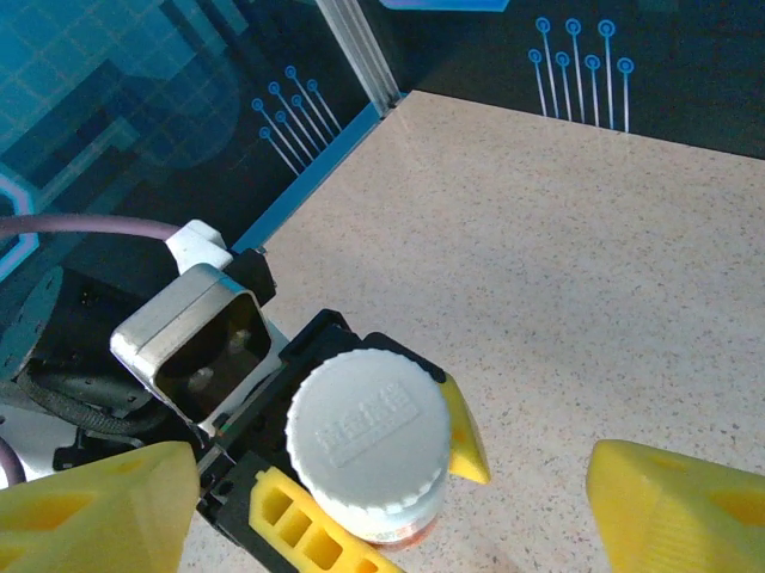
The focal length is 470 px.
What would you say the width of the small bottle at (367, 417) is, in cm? about 4.0 centimeters
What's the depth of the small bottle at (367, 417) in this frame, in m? about 0.116 meters
